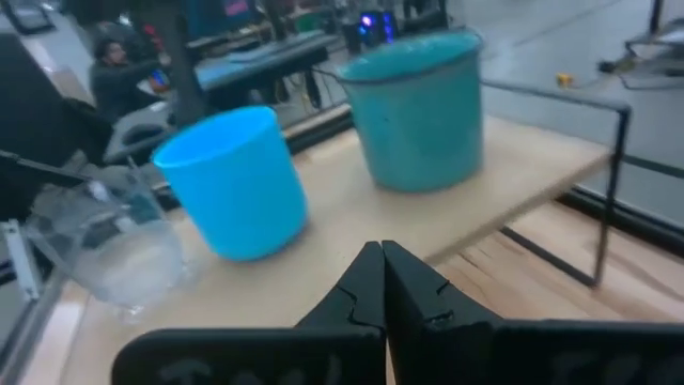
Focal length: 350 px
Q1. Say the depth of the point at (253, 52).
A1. 49.6 inches

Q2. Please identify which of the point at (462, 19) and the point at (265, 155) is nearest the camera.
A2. The point at (265, 155)

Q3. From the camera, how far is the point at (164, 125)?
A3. 40.5 inches

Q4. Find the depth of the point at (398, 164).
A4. 10.4 inches

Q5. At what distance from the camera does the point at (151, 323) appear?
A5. 9.2 inches

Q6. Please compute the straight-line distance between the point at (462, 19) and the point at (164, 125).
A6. 188.1 inches

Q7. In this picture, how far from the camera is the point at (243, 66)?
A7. 43.2 inches

